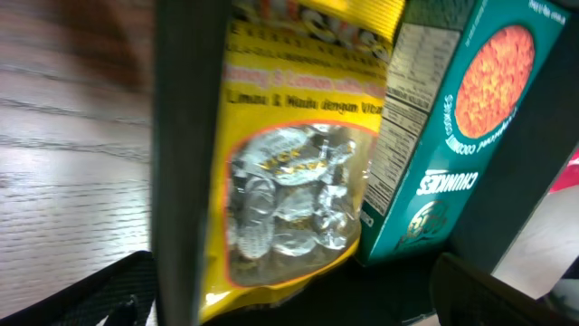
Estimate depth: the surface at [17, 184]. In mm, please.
116 mm.
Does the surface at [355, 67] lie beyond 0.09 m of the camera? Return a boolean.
True
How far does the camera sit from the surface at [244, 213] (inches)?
4.7 in.
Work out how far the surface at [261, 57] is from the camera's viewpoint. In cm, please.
9.9 cm.
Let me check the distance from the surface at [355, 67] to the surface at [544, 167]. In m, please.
0.127 m.
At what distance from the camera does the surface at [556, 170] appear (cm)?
15.8 cm.
